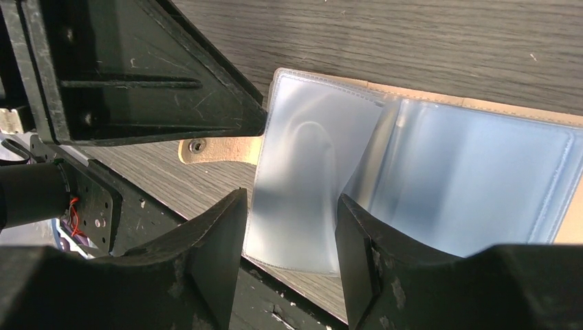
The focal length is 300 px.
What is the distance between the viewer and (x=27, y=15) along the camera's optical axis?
9.1 centimetres

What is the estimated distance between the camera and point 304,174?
13.9cm

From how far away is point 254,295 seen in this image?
0.689 feet

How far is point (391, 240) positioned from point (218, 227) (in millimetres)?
54

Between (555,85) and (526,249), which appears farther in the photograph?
(555,85)

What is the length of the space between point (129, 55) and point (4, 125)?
47mm

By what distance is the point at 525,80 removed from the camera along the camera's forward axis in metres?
0.12

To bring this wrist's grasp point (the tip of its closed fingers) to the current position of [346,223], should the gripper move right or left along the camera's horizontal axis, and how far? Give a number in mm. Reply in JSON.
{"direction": "right", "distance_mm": 23}

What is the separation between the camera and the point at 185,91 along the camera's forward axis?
12.5 centimetres

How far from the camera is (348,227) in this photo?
0.11 m

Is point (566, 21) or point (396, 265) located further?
point (566, 21)

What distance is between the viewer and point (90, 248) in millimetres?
332

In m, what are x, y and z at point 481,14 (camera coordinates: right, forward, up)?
(0.078, 0.122, 0.063)

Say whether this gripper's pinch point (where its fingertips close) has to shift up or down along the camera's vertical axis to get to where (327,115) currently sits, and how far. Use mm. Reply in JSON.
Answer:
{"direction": "up", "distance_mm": 40}

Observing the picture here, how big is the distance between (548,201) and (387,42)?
95mm

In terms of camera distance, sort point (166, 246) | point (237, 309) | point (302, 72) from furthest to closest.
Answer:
point (237, 309) > point (302, 72) > point (166, 246)

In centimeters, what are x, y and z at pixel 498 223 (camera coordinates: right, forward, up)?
(8.5, 12.2, -2.4)

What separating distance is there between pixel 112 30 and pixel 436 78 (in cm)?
13.3

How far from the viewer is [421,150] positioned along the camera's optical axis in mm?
135

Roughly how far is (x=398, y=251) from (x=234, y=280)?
73 mm

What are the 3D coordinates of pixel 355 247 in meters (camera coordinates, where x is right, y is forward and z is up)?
(0.020, 0.096, -0.026)

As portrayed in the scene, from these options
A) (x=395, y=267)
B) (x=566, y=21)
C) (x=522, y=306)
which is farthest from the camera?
(x=566, y=21)

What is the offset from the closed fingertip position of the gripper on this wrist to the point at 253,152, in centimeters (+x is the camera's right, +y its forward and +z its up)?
(-2.1, 3.1, 2.5)

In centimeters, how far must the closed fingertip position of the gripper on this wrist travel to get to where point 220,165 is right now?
8.3

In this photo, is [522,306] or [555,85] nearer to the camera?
[522,306]

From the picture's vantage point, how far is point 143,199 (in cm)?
27.0

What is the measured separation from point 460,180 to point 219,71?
11.4 cm
